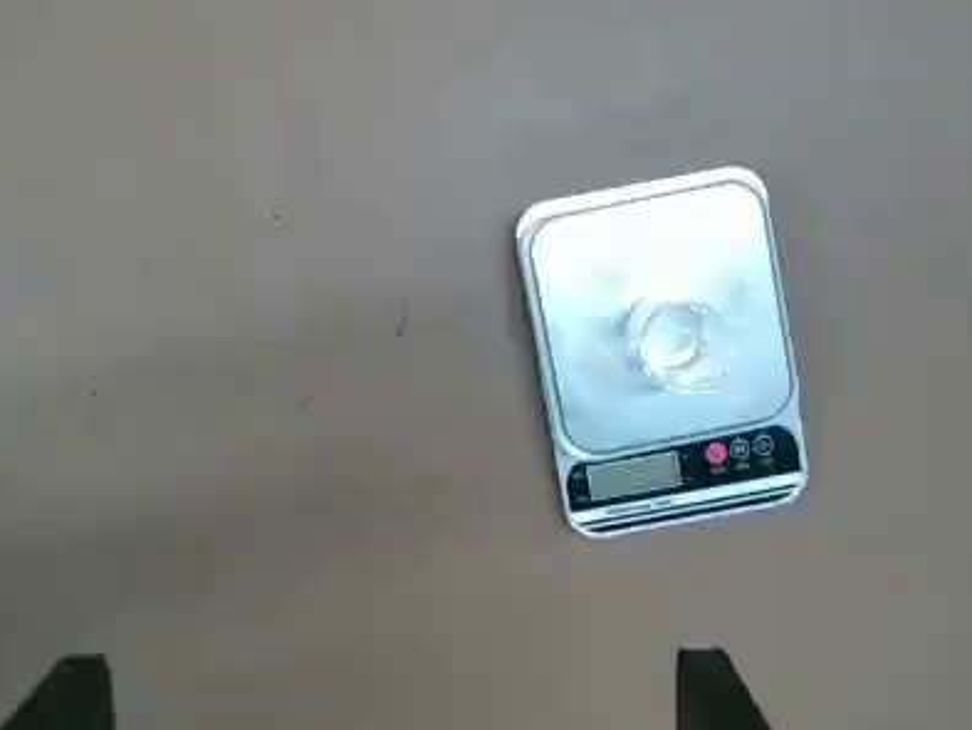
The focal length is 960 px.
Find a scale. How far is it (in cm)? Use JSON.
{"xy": [654, 280], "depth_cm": 54.8}
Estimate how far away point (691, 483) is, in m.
0.576
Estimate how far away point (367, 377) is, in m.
0.583
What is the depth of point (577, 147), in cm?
56.9
